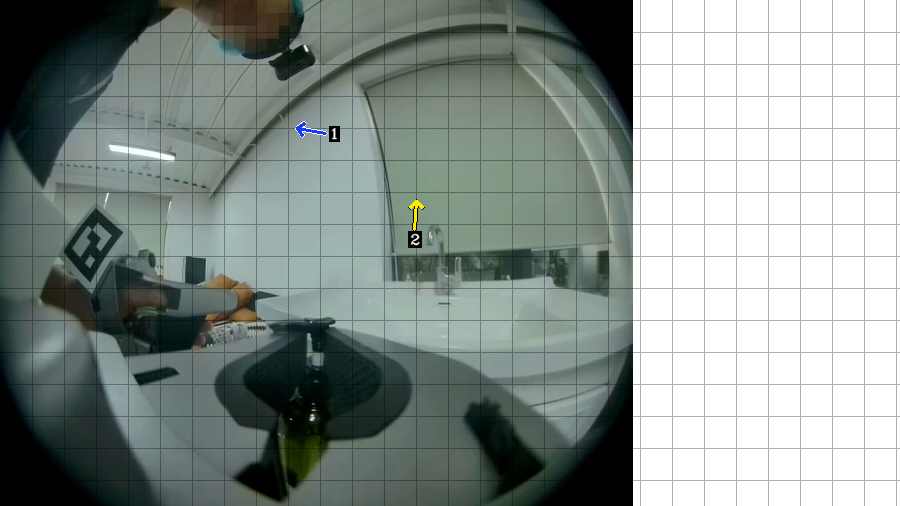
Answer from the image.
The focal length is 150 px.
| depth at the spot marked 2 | 73.0 cm |
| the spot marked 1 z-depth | 121.9 cm |
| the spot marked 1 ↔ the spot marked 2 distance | 131.7 cm |
